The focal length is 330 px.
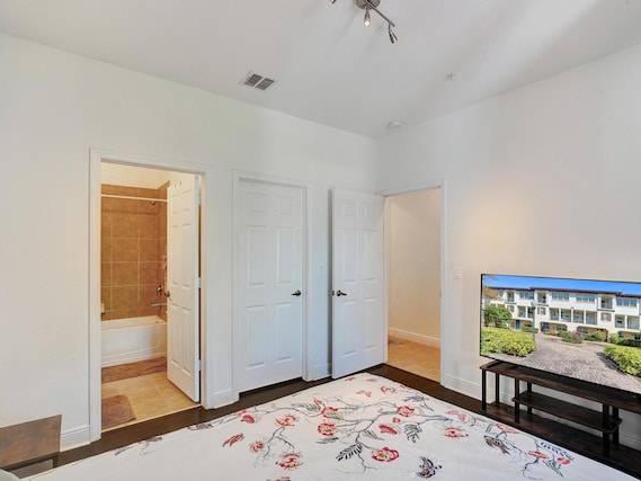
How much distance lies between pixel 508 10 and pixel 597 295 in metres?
1.98

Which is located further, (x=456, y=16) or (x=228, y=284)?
(x=228, y=284)

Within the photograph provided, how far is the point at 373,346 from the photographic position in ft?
13.1

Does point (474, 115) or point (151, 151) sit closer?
point (151, 151)

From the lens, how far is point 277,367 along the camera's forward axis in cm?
341

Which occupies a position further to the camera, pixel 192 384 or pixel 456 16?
pixel 192 384

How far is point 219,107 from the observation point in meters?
3.03

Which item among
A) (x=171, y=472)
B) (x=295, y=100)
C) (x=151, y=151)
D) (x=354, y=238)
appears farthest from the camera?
(x=354, y=238)

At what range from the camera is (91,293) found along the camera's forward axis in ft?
7.90

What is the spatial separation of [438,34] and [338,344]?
2968 millimetres

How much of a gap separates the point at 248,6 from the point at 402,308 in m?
4.53

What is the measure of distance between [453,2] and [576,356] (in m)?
2.51

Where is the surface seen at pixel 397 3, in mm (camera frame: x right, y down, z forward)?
(475, -1468, 2057)

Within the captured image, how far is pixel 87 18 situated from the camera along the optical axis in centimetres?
205

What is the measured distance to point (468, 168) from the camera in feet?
10.7

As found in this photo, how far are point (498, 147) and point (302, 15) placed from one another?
2069mm

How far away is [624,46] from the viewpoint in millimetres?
2345

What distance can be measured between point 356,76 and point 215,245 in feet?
6.29

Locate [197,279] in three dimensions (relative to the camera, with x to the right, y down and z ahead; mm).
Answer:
(-1126, 361, 3024)

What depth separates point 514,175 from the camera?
116 inches

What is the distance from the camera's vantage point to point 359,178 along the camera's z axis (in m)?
4.08

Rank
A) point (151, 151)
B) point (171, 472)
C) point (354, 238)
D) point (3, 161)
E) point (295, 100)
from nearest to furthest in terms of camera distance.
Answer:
point (171, 472)
point (3, 161)
point (151, 151)
point (295, 100)
point (354, 238)

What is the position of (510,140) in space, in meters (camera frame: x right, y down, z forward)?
(1.70, -0.90, 2.98)
